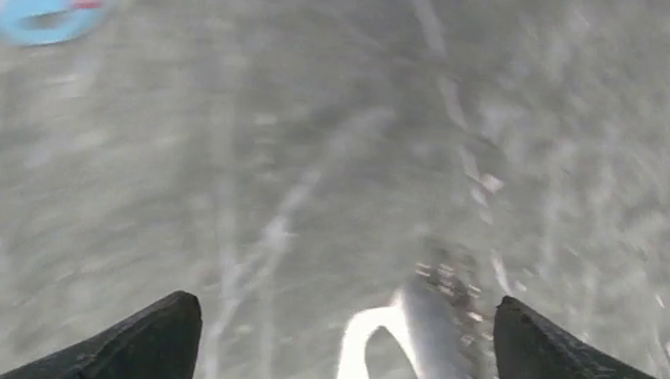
How far apart, point to point, are the surface at 421,218 and the surface at 281,374? Answer: 12 centimetres
How far is the surface at 380,343 located from the surface at 412,131? Answer: 12 centimetres
What's the distance to the surface at 281,374 from the camera position? Answer: 33 centimetres
How far does the camera sit from the surface at 380,343? Answer: 33 centimetres
depth from camera for the surface at 2,147 Answer: 33 centimetres
How far does the surface at 409,275 lie from the point of view of this shot? Answer: 33 centimetres
